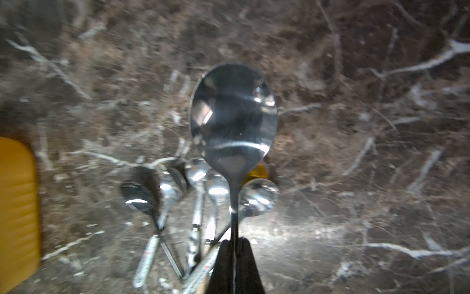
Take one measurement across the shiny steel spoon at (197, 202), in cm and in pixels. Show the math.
Actual span ≈ 12.2 cm
Opposite edges: (197, 158), (197, 262)
Span in the image = 262 − 158 = 104 px
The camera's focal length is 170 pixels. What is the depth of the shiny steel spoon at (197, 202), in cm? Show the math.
Depth = focal length × actual span ÷ span in the image = 170 × 12.2 ÷ 104 = 19.9 cm
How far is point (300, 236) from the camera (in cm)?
18.4
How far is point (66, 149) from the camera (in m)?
0.246
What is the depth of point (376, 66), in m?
0.151
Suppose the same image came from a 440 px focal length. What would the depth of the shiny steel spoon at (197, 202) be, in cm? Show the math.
Depth = focal length × actual span ÷ span in the image = 440 × 12.2 ÷ 104 = 51.6 cm
